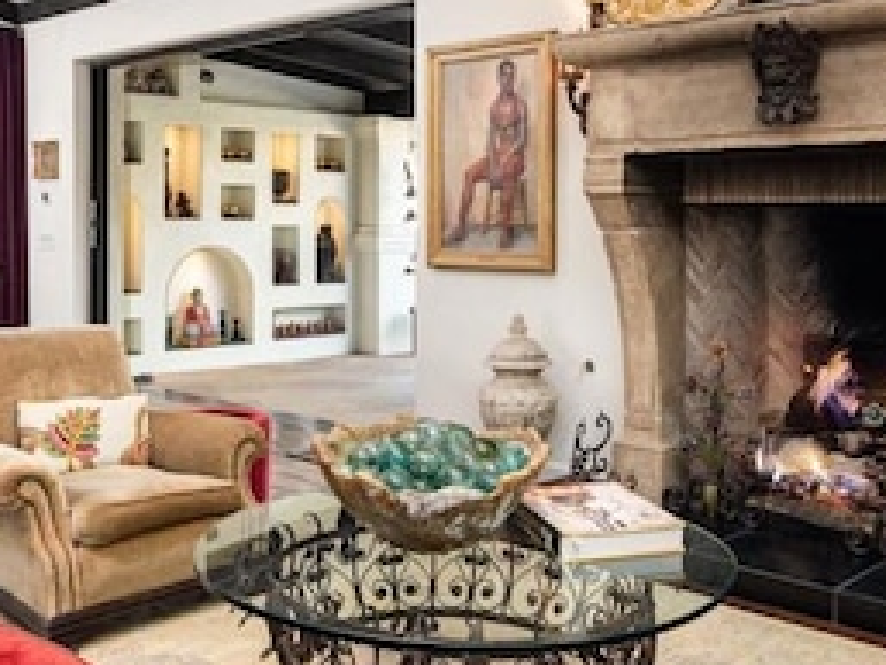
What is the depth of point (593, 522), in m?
2.611
